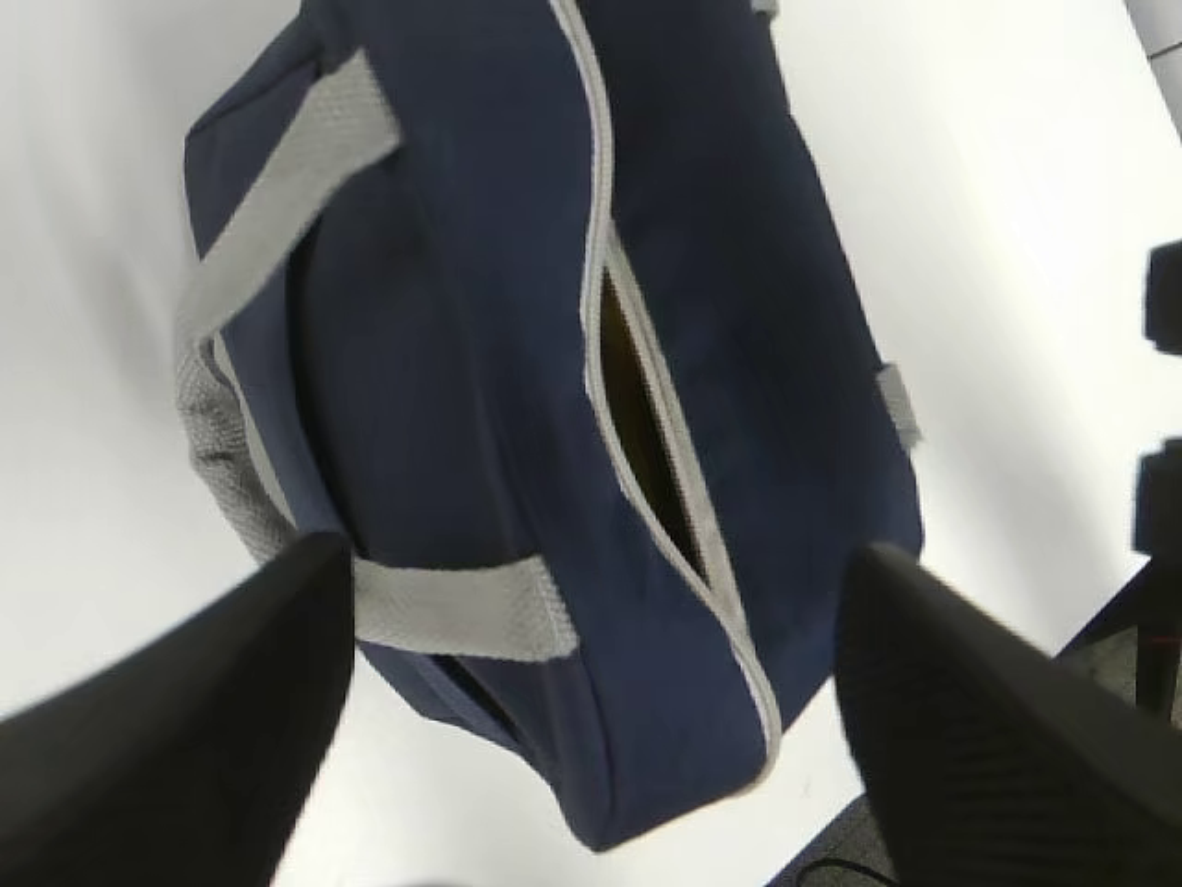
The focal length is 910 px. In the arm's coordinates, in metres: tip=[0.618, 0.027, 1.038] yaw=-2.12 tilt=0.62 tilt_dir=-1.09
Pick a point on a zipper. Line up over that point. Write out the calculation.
Zipper: pixel (715, 590)
Spot straight below the gripper: (508, 625)
Gap right in the image ~ 0.050 m
Gap up in the image ~ 0.006 m
Image right, in the arm's axes = (cos(yaw), sin(yaw)) = (cos(-2.12), sin(-2.12)) = (-0.522, -0.853)
Image up, in the arm's axes = (-sin(yaw), cos(yaw)) = (0.853, -0.522)
Move = gap right * image right + gap up * image up = 0.050 * (-0.522, -0.853) + 0.006 * (0.853, -0.522) = (-0.021, -0.046) m
Goal = tip + move = (0.618, 0.027) + (-0.021, -0.046) = (0.597, -0.019) m
Distance to move = sqrt((-0.021)**2 + (-0.046)**2) = 0.051 m
Already lined up (within 0.02 m)? 0.051 >= 0.02, so no
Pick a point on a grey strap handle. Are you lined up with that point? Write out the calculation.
Grey strap handle: pixel (499, 610)
Spot straight below the gripper: (508, 625)
Gap right in the image ~ -0.001 m
Gap up in the image ~ 0.003 m
Image right, in the arm's axes = (cos(yaw), sin(yaw)) = (cos(-2.12), sin(-2.12)) = (-0.522, -0.853)
Image up, in the arm's axes = (-sin(yaw), cos(yaw)) = (0.853, -0.522)
Move = gap right * image right + gap up * image up = -0.001 * (-0.522, -0.853) + 0.003 * (0.853, -0.522) = (0.003, -0.001) m
Goal = tip + move = (0.618, 0.027) + (0.003, -0.001) = (0.621, 0.026) m
Distance to move = sqrt(0.003**2 + (-0.001)**2) = 0.003 m
Lined up (within 0.02 m)? 0.003 < 0.02, so yes
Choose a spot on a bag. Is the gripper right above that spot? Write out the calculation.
Bag: pixel (523, 324)
Spot straight below the gripper: (508, 625)
Gap right in the image ~ -0.001 m
Gap up in the image ~ 0.055 m
Image right, in the arm's axes = (cos(yaw), sin(yaw)) = (cos(-2.12), sin(-2.12)) = (-0.522, -0.853)
Image up, in the arm's axes = (-sin(yaw), cos(yaw)) = (0.853, -0.522)
Move = gap right * image right + gap up * image up = -0.001 * (-0.522, -0.853) + 0.055 * (0.853, -0.522) = (0.047, -0.028) m
Goal = tip + move = (0.618, 0.027) + (0.047, -0.028) = (0.665, -0.001) m
Distance to move = sqrt(0.047**2 + (-0.028)**2) = 0.055 m
Lined up (within 0.02 m)? 0.055 >= 0.02, so no
